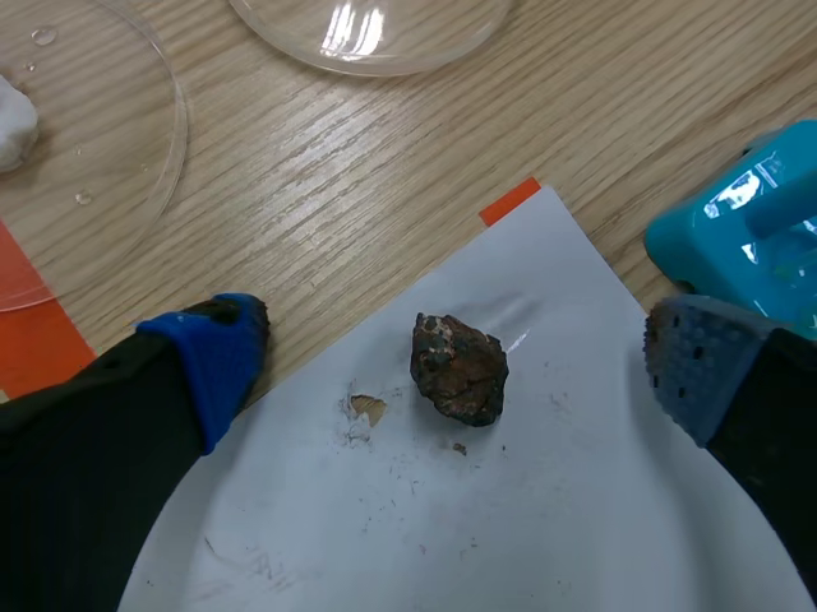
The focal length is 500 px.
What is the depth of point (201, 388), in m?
0.091
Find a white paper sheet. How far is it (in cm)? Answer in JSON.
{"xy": [536, 537], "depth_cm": 11.7}
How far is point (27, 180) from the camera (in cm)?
12.3
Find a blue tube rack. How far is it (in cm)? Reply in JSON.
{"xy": [747, 217], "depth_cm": 12.1}
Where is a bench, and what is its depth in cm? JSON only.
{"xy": [384, 179], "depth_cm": 13.2}
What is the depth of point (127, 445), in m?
0.075
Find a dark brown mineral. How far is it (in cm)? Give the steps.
Location: (460, 370)
Edge pixels: (410, 362), (505, 378)
Span in pixels = √((505 - 410)² + (378 - 362)²) = 96 px
True span ≈ 2.1 cm
Depth = focal length × true span / span in pixels = 500 × 2.1 / 96 = 10.9 cm
